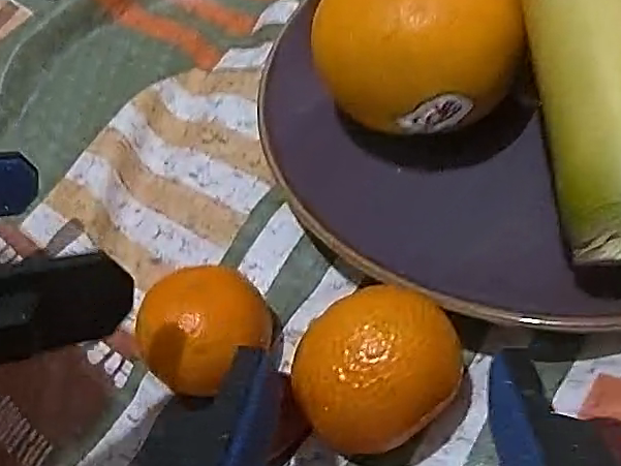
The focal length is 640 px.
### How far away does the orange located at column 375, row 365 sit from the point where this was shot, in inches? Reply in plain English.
The camera sees the orange located at column 375, row 365 at a depth of 4.8 in.

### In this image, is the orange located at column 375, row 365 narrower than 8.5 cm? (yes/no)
Yes

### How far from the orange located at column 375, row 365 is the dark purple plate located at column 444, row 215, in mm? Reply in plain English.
Measured point to point, the dark purple plate located at column 444, row 215 and the orange located at column 375, row 365 are 58 mm apart.

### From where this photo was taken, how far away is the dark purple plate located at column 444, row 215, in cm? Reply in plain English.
The dark purple plate located at column 444, row 215 appears at a camera distance of 17.0 cm.

